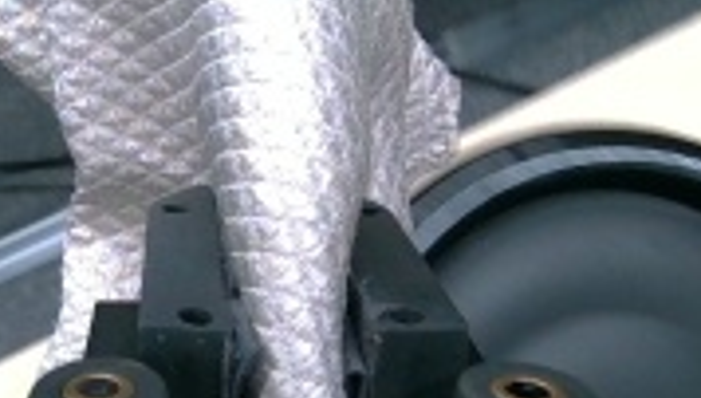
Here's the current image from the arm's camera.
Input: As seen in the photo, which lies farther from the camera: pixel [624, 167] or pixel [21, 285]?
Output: pixel [21, 285]
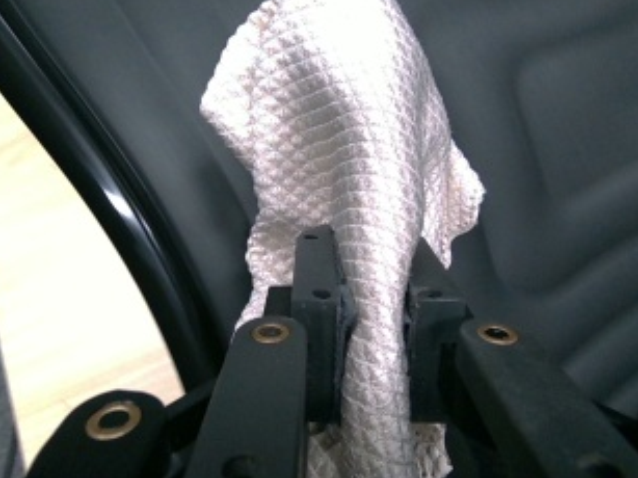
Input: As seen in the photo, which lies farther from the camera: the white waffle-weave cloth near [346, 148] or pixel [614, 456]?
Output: white waffle-weave cloth near [346, 148]
